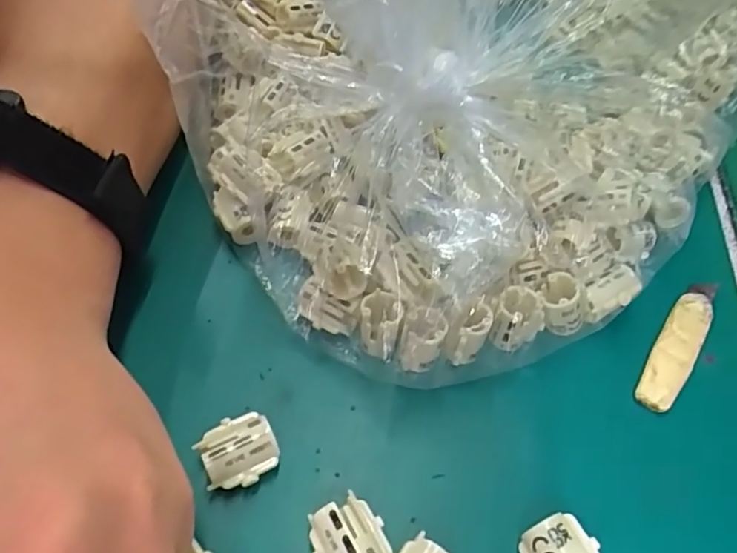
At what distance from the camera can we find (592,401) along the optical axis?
0.20m

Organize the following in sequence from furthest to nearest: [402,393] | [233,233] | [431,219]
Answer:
[233,233], [402,393], [431,219]

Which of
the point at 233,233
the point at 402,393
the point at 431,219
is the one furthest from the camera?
the point at 233,233

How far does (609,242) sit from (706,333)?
4.7 cm

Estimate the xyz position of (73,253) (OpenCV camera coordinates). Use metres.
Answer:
(-0.089, -0.007, 0.180)

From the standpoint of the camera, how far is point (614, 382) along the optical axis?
0.20 meters

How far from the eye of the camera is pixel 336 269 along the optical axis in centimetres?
20.1

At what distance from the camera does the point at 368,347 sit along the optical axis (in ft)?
0.67

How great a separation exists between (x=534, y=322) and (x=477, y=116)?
70mm

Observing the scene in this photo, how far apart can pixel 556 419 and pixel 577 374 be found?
0.060 ft

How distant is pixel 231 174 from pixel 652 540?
0.19 meters

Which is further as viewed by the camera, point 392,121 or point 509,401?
point 509,401

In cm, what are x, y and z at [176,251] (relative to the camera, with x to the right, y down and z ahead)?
(-7.5, -1.0, 23.0)

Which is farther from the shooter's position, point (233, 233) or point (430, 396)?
point (233, 233)

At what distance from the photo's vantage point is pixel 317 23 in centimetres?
28.0

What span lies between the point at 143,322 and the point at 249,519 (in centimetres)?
8.6

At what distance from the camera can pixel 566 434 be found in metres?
0.20

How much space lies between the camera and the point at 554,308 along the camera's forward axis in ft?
0.65

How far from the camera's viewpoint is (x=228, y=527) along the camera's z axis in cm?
17.8

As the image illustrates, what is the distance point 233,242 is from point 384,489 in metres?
0.11

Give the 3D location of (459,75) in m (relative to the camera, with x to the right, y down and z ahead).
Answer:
(0.027, -0.060, 0.178)

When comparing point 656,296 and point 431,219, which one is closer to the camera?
point 431,219

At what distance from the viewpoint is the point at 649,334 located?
8.35 inches
